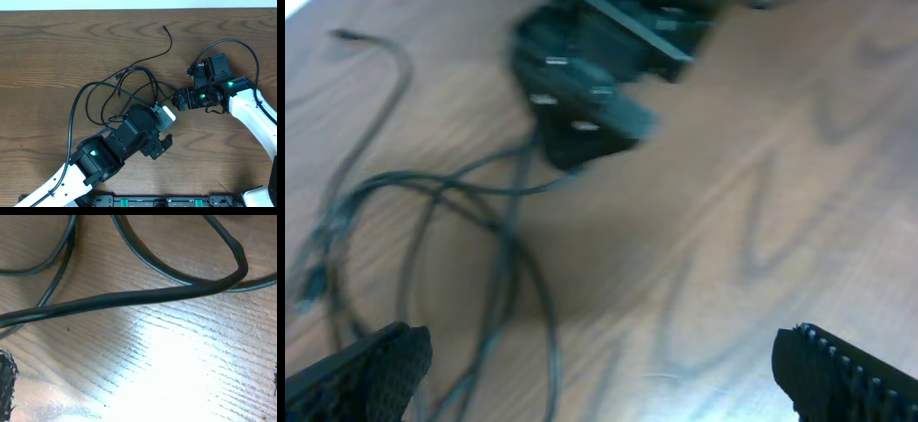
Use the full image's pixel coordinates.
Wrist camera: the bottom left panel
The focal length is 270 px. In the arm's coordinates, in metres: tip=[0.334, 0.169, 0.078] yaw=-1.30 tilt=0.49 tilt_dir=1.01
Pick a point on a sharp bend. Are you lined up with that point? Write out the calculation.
Sharp bend: pixel (240, 265)
Where the gripper would land: (183, 324)
Offset right in the picture ≈ 0.034 m
Offset up in the picture ≈ 0.039 m
Picture right, in the arm's axes = (cos(yaw), sin(yaw)) = (cos(-1.30), sin(-1.30)) = (0.267, -0.964)
Picture up, in the arm's axes = (-sin(yaw), cos(yaw)) = (0.964, 0.267)
Move = offset right × picture right + offset up × picture up = 0.034 × (0.267, -0.964) + 0.039 × (0.964, 0.267) = (0.047, -0.022) m
New position = tip + move = (0.334, 0.169) + (0.047, -0.022) = (0.381, 0.147) m
Distance to move = √(0.047² + (-0.022)²) = 0.052 m
Lined up (within 0.02 m)? 0.052 ≥ 0.02, so no
